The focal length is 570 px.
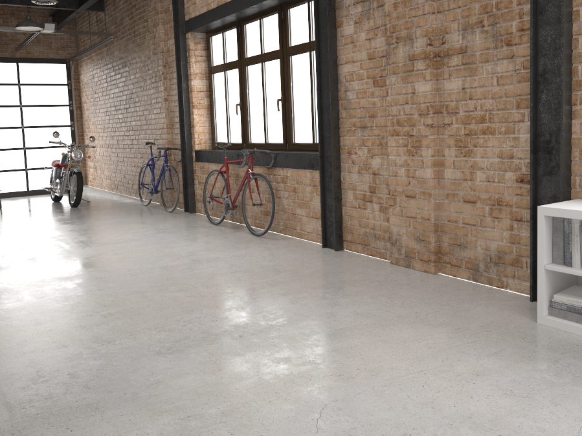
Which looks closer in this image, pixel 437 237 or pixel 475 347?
pixel 475 347

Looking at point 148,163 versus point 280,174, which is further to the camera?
point 148,163

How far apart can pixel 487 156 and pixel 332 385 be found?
2.13 metres

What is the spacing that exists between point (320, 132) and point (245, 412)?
3.44 meters

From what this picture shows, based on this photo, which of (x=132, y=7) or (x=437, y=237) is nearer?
(x=437, y=237)

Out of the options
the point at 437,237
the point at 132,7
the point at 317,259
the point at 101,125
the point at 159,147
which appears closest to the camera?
the point at 437,237

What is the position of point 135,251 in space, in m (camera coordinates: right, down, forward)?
(-1.57, 0.34, 5.81)

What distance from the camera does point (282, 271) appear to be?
4791mm

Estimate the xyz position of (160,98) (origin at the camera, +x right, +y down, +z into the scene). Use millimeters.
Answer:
(-2054, -1885, 8869)

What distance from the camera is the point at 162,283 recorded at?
4.54 m

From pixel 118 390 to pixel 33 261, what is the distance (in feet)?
10.9

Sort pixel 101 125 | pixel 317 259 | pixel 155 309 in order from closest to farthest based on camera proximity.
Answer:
pixel 155 309, pixel 317 259, pixel 101 125

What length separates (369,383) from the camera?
2692mm

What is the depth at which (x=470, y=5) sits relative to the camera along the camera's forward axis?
3963 millimetres

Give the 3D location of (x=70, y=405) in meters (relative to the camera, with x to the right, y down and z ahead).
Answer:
(-0.98, 0.83, 2.57)

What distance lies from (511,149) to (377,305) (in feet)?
4.49

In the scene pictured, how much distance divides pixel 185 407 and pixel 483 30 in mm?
3074

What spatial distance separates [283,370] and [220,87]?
222 inches

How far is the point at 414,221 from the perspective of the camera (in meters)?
4.60

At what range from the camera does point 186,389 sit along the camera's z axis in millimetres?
2700

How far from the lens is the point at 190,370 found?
9.51 ft

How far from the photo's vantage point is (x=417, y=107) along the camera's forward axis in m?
4.41

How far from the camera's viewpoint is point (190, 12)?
7.72 m
